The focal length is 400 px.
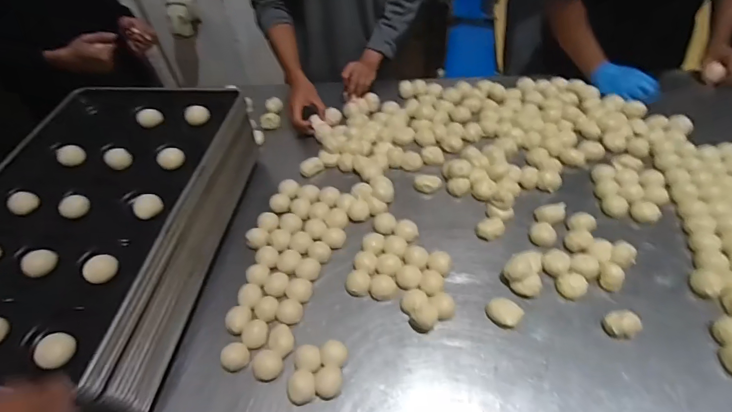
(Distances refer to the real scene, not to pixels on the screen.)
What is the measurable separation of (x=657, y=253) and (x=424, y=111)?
55.2 centimetres

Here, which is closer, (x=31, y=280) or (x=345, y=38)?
(x=31, y=280)

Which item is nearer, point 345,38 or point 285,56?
point 285,56

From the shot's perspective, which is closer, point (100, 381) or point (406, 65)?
point (100, 381)

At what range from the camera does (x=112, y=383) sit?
0.521m

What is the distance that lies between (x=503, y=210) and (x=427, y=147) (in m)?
0.232

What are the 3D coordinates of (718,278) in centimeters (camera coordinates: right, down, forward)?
(58.5, 12.0, 67.4)

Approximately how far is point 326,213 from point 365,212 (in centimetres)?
8.0

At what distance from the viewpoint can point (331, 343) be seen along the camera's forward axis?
64.0 cm

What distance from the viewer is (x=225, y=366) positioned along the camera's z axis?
635mm

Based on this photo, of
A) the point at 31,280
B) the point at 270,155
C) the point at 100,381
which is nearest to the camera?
the point at 100,381

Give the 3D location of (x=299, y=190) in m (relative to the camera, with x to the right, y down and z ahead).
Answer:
(-0.143, -0.034, 0.866)

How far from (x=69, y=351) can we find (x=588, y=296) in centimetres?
79.1

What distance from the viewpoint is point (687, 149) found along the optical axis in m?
0.846

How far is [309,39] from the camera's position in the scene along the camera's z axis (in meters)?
1.101

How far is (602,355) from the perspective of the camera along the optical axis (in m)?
0.627

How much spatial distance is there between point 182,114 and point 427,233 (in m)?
0.552

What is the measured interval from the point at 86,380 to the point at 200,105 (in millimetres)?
541

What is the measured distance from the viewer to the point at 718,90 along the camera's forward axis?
1064mm

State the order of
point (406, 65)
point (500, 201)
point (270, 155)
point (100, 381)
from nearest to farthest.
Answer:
1. point (100, 381)
2. point (500, 201)
3. point (270, 155)
4. point (406, 65)

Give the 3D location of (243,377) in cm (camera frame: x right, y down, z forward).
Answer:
(-19.5, 27.2, 63.6)

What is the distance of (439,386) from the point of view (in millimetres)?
617

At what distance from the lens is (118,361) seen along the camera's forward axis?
0.525 meters
